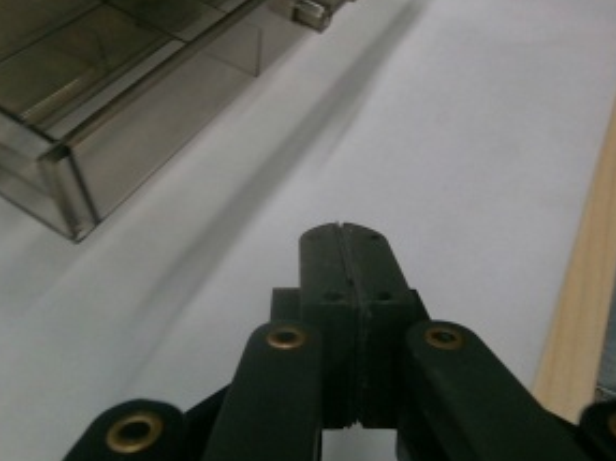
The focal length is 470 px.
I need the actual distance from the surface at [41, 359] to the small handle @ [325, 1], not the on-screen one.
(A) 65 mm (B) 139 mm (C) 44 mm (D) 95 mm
B
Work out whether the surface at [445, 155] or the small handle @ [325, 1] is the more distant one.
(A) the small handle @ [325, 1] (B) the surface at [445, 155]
B
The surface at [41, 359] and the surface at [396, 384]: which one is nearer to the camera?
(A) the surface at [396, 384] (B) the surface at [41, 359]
A
